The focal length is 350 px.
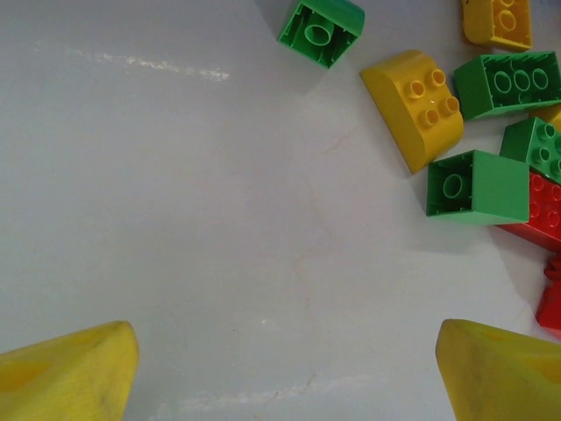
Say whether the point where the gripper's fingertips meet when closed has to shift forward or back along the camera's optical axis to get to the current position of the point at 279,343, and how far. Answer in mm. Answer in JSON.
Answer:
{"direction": "forward", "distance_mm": 66}

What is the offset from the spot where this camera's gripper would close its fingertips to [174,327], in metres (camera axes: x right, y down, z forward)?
(-0.046, 0.015, 0.052)

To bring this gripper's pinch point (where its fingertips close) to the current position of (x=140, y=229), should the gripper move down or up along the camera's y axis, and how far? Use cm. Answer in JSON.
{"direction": "up", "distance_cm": 2.7}

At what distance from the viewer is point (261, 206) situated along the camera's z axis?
0.163 metres

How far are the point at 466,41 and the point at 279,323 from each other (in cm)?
20.8

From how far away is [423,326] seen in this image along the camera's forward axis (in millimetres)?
186

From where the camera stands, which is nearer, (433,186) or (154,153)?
(154,153)

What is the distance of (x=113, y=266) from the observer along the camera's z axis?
140 millimetres

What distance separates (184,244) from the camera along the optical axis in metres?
0.150

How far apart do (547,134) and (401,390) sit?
172 millimetres

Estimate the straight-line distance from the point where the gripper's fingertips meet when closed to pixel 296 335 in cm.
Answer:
7.3

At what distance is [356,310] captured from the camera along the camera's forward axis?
6.83 inches

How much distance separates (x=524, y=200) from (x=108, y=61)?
211 mm

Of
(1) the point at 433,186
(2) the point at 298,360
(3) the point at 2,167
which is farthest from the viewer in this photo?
(1) the point at 433,186

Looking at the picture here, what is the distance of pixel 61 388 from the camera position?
0.214 feet

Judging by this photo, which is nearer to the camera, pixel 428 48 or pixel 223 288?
pixel 223 288

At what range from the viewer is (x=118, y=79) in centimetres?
14.8

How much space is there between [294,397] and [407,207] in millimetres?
113

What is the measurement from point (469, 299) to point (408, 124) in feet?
0.350

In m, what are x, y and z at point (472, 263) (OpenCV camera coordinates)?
(0.112, 0.031, 0.201)

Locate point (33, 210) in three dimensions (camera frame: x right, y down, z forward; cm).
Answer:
(-9.6, 0.0, 13.3)

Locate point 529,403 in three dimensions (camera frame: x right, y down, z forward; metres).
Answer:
(0.044, 0.034, 0.060)

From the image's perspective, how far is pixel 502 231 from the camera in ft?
0.692

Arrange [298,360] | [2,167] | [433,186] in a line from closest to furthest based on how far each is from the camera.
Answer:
1. [2,167]
2. [298,360]
3. [433,186]

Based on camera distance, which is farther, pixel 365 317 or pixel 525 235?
pixel 525 235

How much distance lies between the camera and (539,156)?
0.195 meters

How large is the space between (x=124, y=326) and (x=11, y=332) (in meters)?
0.072
